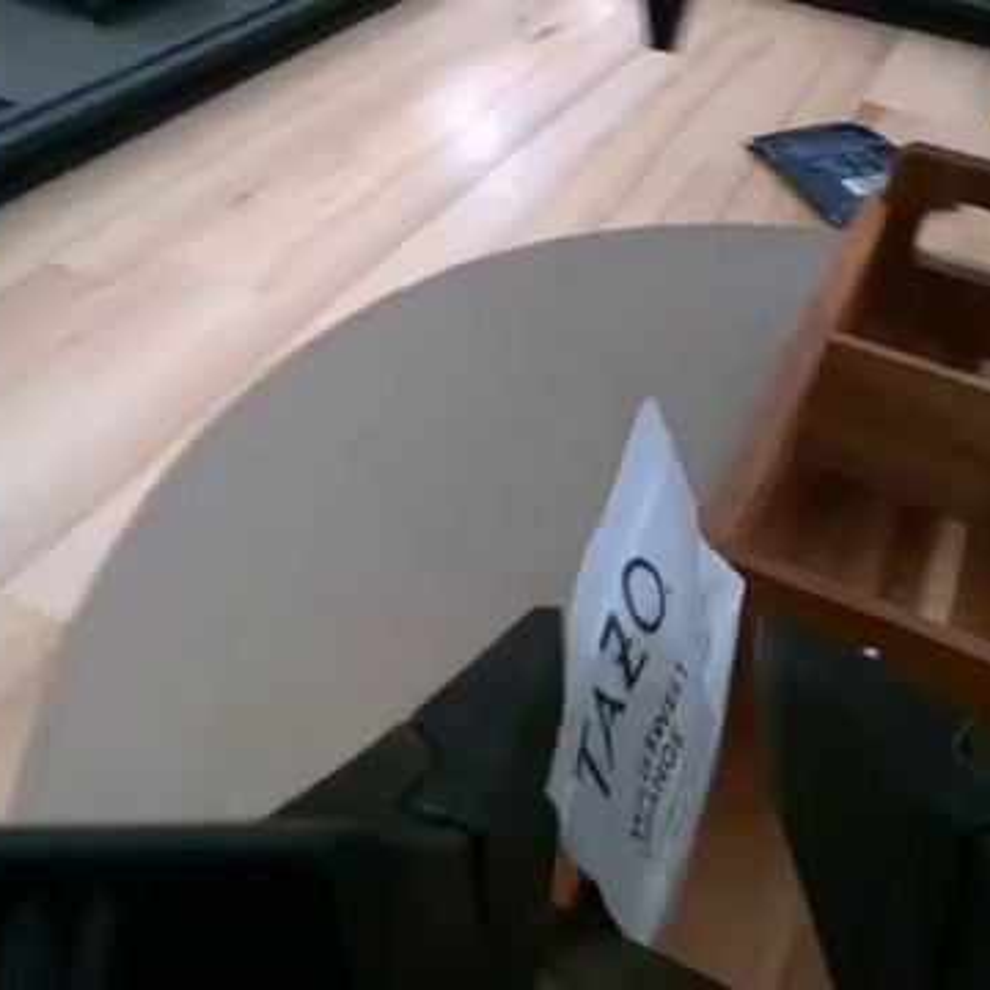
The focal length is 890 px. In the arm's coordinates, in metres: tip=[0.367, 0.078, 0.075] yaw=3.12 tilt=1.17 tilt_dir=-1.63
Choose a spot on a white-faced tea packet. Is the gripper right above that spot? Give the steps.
White-faced tea packet: at (642, 675)
Spot straight below the gripper: (667, 658)
Error right in the image ≈ -0.004 m
Error up in the image ≈ -0.005 m
Image right, in the arm's axes = (cos(yaw), sin(yaw)) = (cos(3.12), sin(3.12)) = (-1.000, 0.022)
Image up, in the arm's axes = (-sin(yaw), cos(yaw)) = (-0.022, -1.000)
Move = error right * image right + error up * image up = -0.004 * (-1.000, 0.022) + (-0.005) * (-0.022, -1.000) = (0.004, 0.005) m
Target = tip + move = (0.367, 0.078) + (0.004, 0.005) = (0.371, 0.083) m
Distance to move = sqrt(0.004^2 + 0.005^2) = 0.006 m
Lined up (within 0.02 m)? 0.006 < 0.02, so yes
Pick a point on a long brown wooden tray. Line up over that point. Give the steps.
Long brown wooden tray: at (950, 482)
Spot straight below the gripper: (667, 658)
Error right in the image ≈ 0.084 m
Error up in the image ≈ 0.096 m
Image right, in the arm's axes = (cos(yaw), sin(yaw)) = (cos(3.12), sin(3.12)) = (-1.000, 0.022)
Image up, in the arm's axes = (-sin(yaw), cos(yaw)) = (-0.022, -1.000)
Move = error right * image right + error up * image up = 0.084 * (-1.000, 0.022) + 0.096 * (-0.022, -1.000) = (-0.086, -0.094) m
Target = tip + move = (0.367, 0.078) + (-0.086, -0.094) = (0.281, -0.016) m
Distance to move = sqrt((-0.086)^2 + (-0.094)^2) = 0.127 m
Lined up before moving (within 0.02 m)? 0.127 >= 0.02, so no
